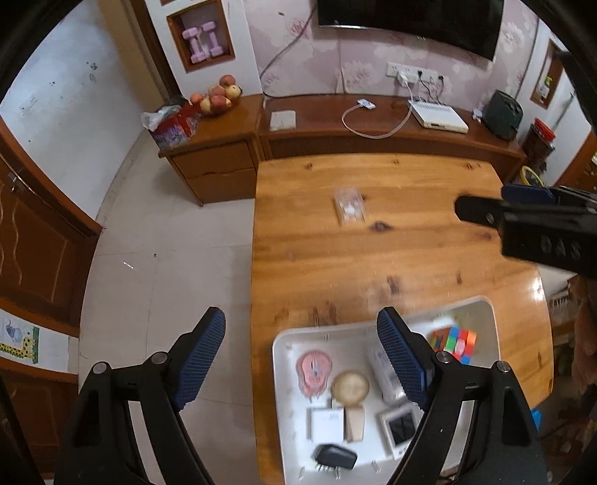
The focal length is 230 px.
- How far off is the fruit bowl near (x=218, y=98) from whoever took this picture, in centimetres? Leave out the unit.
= 85.0
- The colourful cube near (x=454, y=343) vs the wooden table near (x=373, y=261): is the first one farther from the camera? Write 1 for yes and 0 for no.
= 0
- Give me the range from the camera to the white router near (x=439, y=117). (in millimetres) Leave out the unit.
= 940
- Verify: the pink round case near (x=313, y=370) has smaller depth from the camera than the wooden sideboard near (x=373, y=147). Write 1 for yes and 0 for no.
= 1
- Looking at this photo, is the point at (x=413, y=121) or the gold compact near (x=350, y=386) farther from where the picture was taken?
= point at (x=413, y=121)
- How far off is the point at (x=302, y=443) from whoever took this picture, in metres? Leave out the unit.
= 0.240
